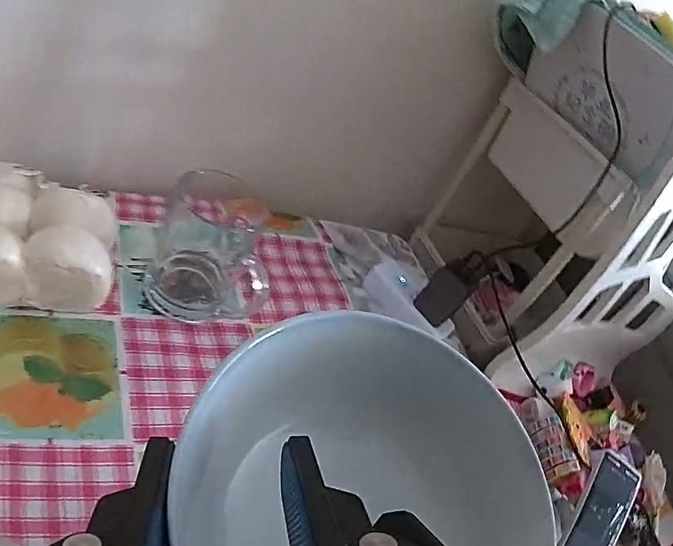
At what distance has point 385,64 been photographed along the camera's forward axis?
57.0 cm

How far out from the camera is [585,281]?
19.12 inches

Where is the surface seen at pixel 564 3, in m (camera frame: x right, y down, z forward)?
(0.258, -0.286, 0.441)

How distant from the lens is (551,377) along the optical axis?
616 millimetres

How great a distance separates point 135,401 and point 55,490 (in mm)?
96

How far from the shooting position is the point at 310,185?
658 millimetres

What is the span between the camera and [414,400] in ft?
0.50

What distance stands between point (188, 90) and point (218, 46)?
0.196 feet

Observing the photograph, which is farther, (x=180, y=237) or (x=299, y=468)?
(x=180, y=237)

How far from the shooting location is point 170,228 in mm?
389

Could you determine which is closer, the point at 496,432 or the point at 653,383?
the point at 496,432

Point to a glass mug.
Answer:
[205,253]

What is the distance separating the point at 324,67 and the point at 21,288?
401mm

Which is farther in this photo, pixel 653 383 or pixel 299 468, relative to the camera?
pixel 653 383

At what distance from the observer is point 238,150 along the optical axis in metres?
0.58

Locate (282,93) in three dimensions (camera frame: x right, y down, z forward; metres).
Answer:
(-0.055, -0.206, 0.548)

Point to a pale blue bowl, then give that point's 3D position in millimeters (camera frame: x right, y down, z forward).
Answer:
(393, 400), at (18, 39, 152)

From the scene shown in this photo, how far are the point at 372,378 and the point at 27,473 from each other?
26.7cm

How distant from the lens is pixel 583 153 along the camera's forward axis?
526mm
